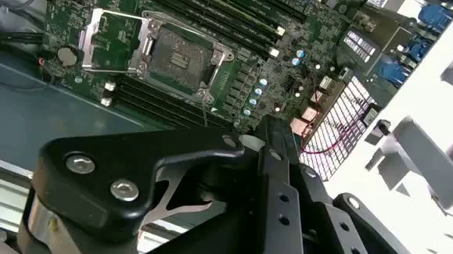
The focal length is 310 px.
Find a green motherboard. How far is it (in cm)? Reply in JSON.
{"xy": [177, 48], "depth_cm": 33.1}
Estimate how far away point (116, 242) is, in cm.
7.2
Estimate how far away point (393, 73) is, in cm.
21.7
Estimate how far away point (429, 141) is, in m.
0.34
